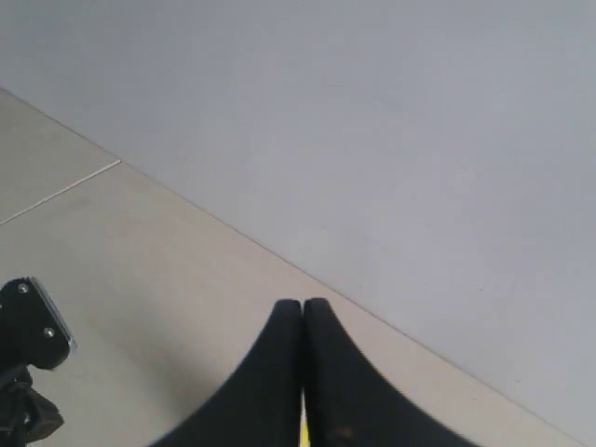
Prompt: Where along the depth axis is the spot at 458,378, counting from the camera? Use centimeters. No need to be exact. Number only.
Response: 67

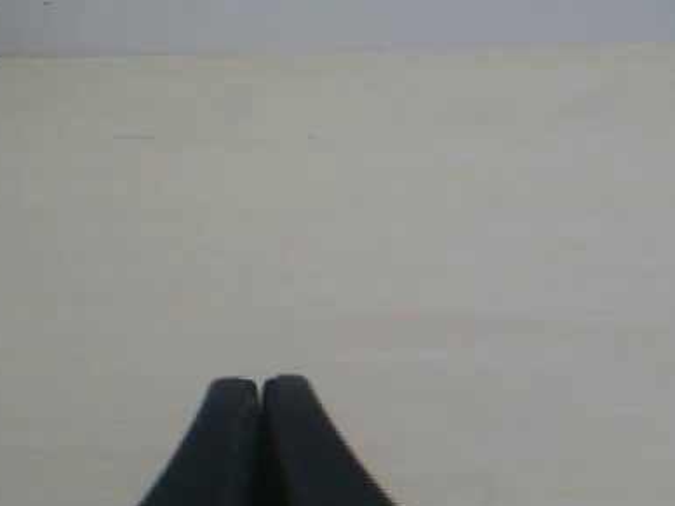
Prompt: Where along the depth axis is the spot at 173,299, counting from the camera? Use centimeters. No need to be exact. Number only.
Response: 42

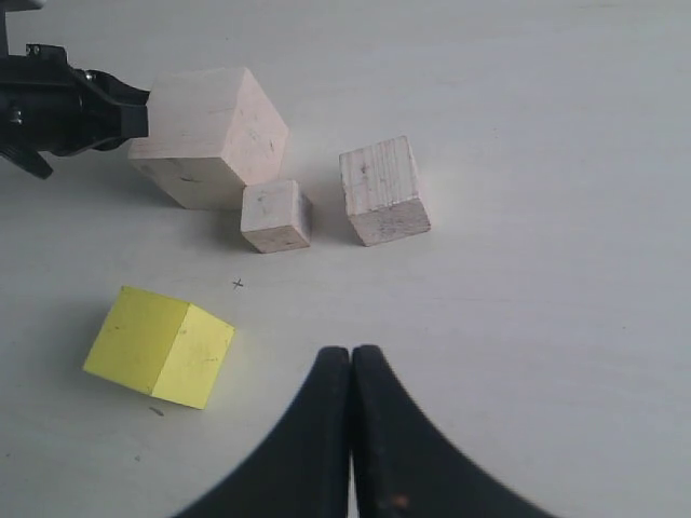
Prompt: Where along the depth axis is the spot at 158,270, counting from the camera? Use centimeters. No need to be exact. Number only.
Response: 44

